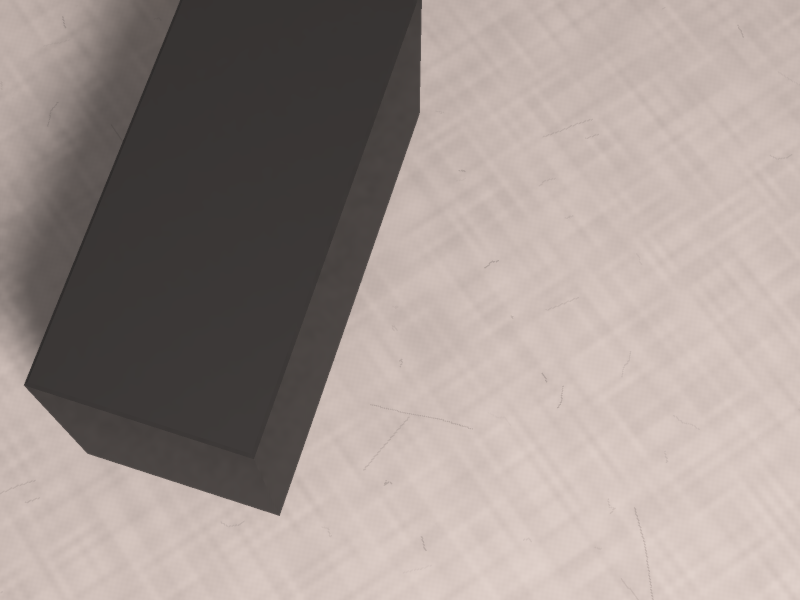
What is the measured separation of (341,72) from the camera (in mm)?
360

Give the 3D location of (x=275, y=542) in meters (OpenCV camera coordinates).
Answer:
(-0.031, 0.061, 0.401)

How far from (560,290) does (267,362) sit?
109mm

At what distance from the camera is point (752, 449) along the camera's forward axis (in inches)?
16.05

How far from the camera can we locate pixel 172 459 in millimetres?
371

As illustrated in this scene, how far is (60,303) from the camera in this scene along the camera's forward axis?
0.344 metres

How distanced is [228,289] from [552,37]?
145 mm

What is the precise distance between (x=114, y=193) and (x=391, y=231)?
9.6cm

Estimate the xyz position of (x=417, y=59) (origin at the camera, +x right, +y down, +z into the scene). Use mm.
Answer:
(4, -60, 397)

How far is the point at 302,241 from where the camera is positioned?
34.8cm

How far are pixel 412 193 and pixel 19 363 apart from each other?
4.47 inches

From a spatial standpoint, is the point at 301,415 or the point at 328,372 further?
the point at 328,372

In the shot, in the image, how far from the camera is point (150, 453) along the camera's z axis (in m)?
0.373

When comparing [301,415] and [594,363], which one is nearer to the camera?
[301,415]

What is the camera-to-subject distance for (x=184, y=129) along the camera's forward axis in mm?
356

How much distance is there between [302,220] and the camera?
35.0 cm

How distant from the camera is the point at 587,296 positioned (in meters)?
0.420

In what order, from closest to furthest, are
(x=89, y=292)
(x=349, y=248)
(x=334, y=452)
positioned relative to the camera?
(x=89, y=292), (x=349, y=248), (x=334, y=452)

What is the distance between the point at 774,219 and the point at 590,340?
0.061 metres

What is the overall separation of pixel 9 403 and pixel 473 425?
121 millimetres

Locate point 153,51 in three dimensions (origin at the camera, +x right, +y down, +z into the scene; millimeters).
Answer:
(-69, -69, 442)

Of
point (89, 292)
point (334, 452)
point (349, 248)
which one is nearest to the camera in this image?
point (89, 292)

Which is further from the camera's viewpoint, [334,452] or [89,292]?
[334,452]
